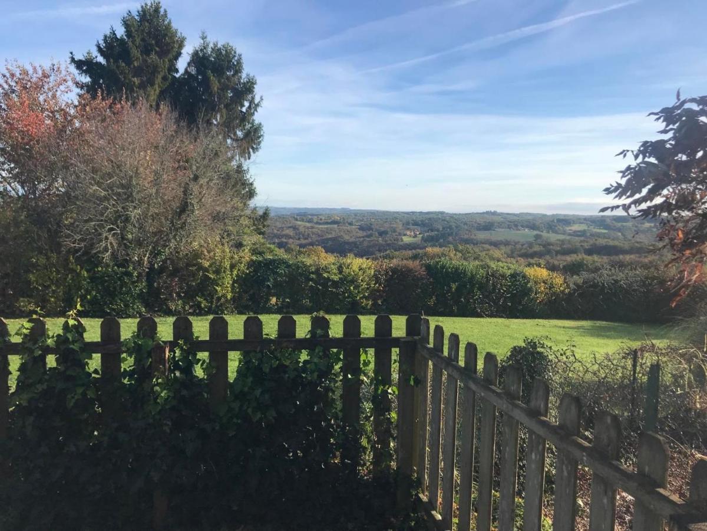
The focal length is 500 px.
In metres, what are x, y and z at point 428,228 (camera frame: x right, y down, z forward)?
(6.61, -3.32, 44.66)

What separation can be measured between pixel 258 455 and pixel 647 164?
3105 millimetres

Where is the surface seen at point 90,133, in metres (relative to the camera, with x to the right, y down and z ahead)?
(-7.98, -4.01, 15.28)

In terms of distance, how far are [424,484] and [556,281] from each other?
15.5 m

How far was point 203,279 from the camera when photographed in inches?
586

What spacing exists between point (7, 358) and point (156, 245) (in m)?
12.3

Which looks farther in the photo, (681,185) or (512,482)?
(681,185)

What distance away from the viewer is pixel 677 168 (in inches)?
126

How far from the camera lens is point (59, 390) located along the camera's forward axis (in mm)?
3125

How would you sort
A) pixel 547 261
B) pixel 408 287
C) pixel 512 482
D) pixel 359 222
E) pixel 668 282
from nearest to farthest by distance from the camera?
pixel 512 482 < pixel 668 282 < pixel 408 287 < pixel 547 261 < pixel 359 222

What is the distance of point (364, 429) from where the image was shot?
3.47 m

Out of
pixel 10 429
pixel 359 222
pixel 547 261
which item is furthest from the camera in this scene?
pixel 359 222

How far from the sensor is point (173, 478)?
3162 millimetres

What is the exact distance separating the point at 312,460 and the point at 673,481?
2.45 metres

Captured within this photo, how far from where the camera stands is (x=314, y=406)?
10.8 feet

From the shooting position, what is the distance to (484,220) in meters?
51.0

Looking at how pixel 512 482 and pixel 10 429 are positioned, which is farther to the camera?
pixel 10 429

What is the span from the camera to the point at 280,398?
3229 mm

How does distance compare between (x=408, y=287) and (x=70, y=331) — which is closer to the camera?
(x=70, y=331)

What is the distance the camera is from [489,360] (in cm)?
251

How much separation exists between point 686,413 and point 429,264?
1236 centimetres

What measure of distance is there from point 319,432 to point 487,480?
3.97 feet

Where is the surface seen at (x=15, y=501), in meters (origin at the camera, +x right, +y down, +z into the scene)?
(-2.05, 1.43, 3.06)
